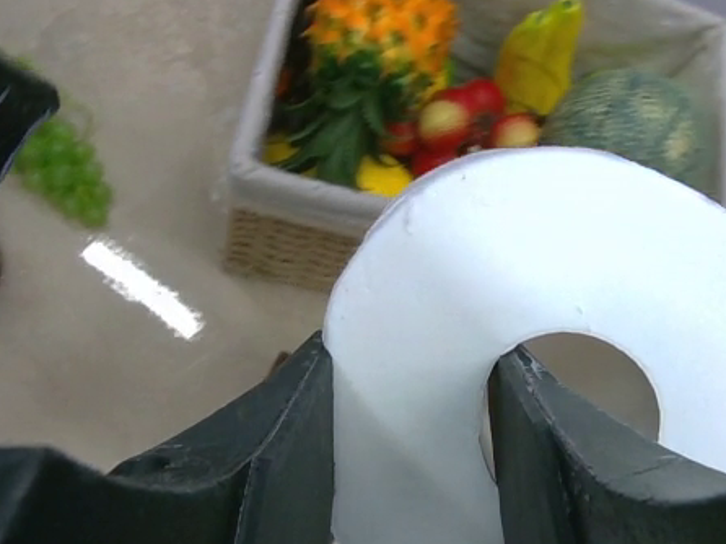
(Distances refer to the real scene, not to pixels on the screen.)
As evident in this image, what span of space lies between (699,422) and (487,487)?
0.144 feet

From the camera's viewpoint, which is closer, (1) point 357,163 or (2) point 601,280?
(2) point 601,280

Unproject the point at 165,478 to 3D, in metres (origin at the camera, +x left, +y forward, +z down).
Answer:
(0.020, 0.068, 0.021)

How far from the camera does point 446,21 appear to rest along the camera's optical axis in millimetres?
425

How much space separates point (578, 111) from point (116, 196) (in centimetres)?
36.5

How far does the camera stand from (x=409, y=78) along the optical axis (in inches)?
16.39

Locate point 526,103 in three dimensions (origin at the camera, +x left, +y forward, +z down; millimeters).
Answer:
(-134, 511, -138)

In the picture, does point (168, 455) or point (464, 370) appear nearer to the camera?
point (168, 455)

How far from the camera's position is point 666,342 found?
11.7 cm

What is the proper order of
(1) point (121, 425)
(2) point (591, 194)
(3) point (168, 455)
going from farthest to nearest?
(1) point (121, 425) > (2) point (591, 194) > (3) point (168, 455)

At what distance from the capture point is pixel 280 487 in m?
0.078

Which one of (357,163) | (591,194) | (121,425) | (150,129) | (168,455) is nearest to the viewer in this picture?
(168,455)

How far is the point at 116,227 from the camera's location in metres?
0.525

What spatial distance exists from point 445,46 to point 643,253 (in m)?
0.351

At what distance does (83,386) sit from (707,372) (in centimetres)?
46.2

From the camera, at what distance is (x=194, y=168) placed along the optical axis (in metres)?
0.552

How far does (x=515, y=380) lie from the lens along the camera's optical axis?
0.351 ft

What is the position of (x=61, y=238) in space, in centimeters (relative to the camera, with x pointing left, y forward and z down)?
(23.2, 51.5, -2.6)

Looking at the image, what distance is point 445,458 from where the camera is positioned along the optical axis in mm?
127

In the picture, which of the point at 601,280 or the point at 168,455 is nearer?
the point at 168,455

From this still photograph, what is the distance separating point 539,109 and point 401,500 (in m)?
0.441

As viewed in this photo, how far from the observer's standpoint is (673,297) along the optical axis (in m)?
0.115

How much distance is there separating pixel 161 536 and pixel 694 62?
58.3 centimetres
